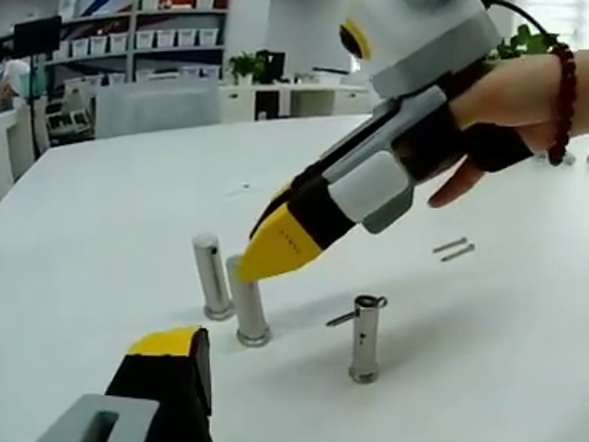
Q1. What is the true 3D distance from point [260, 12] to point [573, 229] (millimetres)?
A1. 5508

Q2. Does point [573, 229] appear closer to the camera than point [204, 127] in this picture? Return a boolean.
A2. True

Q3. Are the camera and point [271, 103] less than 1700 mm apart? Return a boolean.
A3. False

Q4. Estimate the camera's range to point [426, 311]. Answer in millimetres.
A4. 251

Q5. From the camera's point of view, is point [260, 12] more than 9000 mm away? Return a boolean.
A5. False

